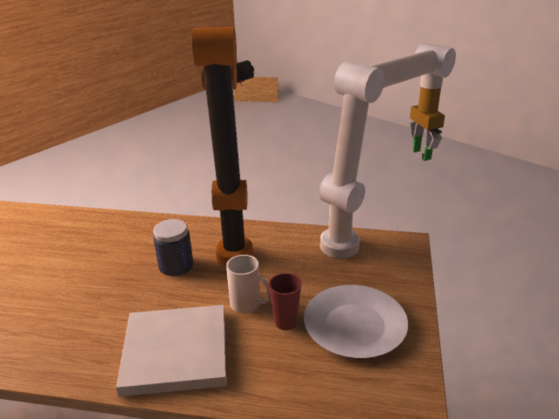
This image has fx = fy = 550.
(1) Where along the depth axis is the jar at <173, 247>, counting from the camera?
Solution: Approximately 1286 mm.
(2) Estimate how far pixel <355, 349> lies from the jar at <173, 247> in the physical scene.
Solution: Approximately 482 mm.
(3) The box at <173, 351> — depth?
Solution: Approximately 1097 mm.
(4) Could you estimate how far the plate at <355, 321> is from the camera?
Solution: Approximately 1188 mm.
